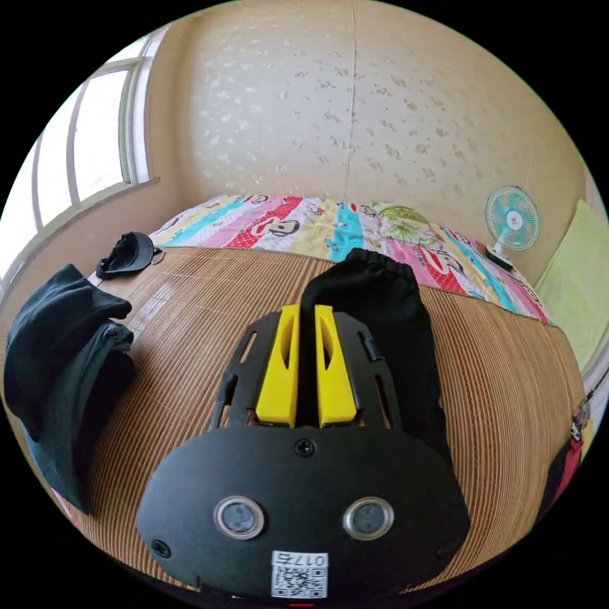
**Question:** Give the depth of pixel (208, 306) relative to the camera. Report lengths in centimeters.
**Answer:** About 31.4 centimeters

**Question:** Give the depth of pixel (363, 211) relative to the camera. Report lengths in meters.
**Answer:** About 0.834 meters

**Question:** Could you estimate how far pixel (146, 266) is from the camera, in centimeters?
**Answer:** About 42.4 centimeters

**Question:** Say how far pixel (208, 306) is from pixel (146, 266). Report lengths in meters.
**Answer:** About 0.365 meters

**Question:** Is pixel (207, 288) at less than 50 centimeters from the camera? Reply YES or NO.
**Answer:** YES

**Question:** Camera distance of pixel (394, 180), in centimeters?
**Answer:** About 77.2 centimeters

